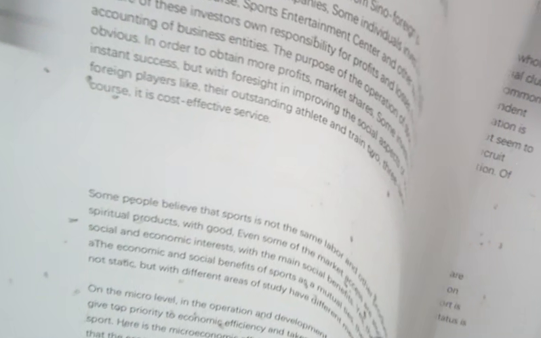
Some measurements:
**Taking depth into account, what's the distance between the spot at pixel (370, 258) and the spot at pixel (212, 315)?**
approx. 64 millimeters

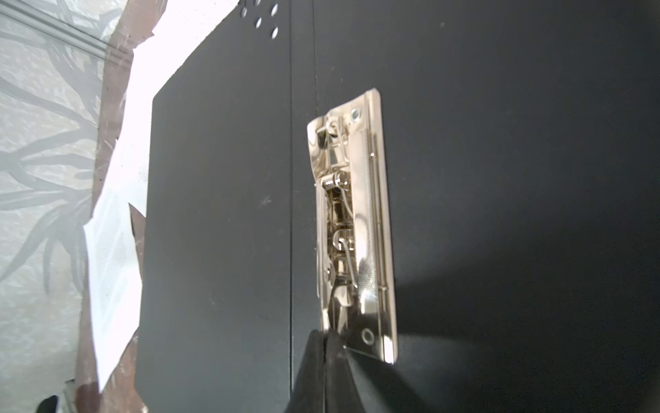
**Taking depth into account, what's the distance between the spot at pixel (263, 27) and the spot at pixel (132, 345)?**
approx. 334 millimeters

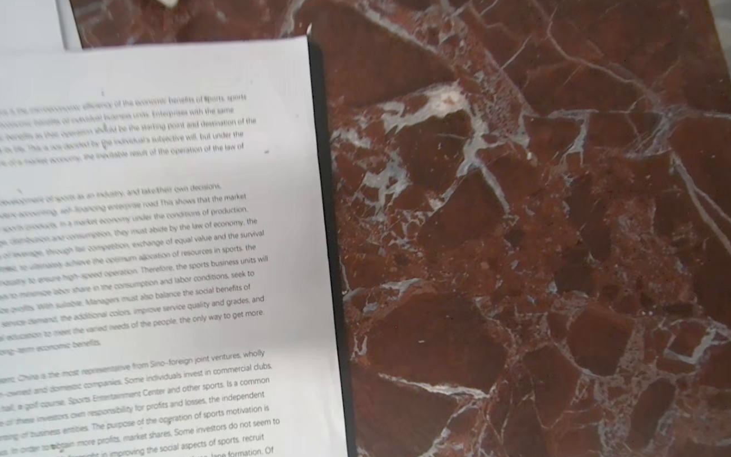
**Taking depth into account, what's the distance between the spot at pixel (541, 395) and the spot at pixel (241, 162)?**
approx. 195 millimeters

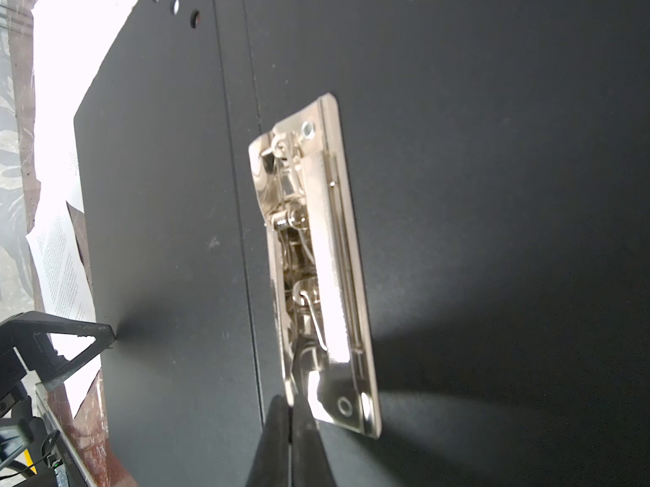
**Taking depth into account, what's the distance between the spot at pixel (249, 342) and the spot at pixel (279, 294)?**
approx. 35 millimeters

